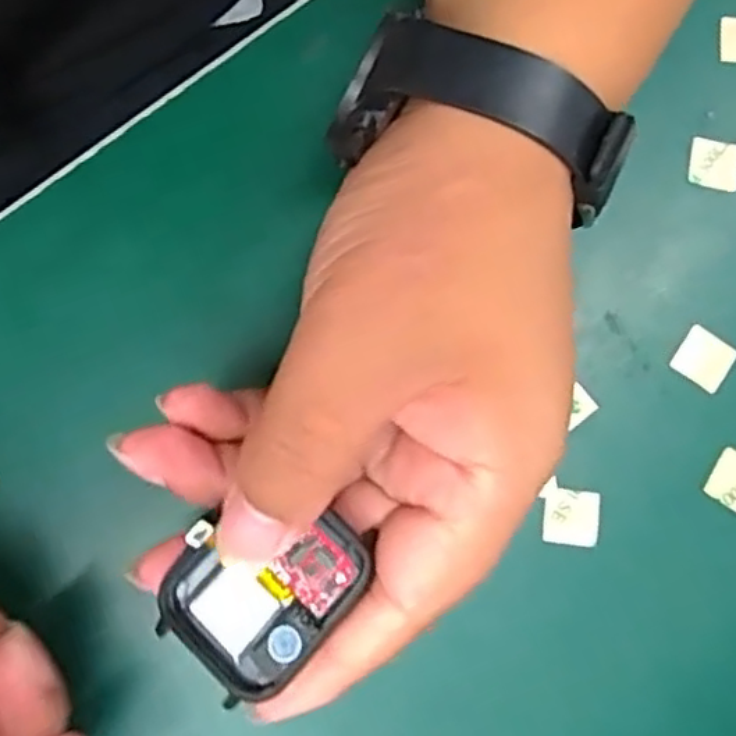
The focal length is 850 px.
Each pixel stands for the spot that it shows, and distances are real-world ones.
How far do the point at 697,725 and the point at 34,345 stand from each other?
22.2 cm

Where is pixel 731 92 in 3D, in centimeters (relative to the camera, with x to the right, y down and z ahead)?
(11.7, -9.0, 26.4)

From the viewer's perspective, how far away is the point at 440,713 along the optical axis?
257 millimetres

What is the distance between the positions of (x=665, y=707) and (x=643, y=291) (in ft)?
0.39

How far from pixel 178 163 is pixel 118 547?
118mm

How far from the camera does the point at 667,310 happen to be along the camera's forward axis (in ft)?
0.86

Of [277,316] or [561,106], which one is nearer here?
[561,106]

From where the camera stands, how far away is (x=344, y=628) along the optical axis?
0.665ft

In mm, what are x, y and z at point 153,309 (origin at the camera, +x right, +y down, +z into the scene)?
(-66, -20, 263)

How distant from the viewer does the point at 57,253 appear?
0.866 feet

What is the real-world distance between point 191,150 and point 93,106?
0.18 meters

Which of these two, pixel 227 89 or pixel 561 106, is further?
pixel 227 89

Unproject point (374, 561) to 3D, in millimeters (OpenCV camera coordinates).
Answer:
(2, 43, 202)

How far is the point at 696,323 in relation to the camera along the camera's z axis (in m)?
0.26

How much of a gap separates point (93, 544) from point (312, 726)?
0.270 feet

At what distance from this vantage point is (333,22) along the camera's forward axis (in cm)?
25.9

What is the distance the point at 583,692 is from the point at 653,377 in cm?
9.2

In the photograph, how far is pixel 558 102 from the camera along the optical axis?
0.20 m

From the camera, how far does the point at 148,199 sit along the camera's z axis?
26.3 centimetres

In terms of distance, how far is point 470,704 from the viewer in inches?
10.09
